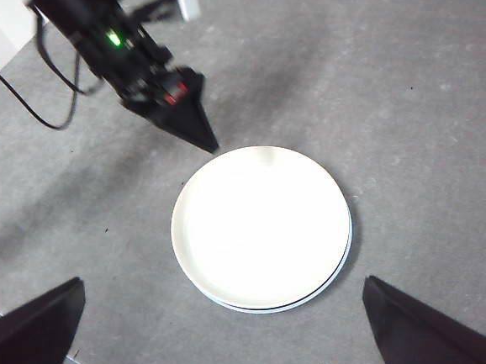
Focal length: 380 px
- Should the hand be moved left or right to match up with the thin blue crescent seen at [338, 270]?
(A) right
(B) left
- (A) right
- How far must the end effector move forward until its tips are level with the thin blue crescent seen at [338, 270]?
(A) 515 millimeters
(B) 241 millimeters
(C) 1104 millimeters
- (B) 241 millimeters
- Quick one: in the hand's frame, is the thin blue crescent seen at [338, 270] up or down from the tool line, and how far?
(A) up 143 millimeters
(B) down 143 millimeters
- (B) down 143 millimeters
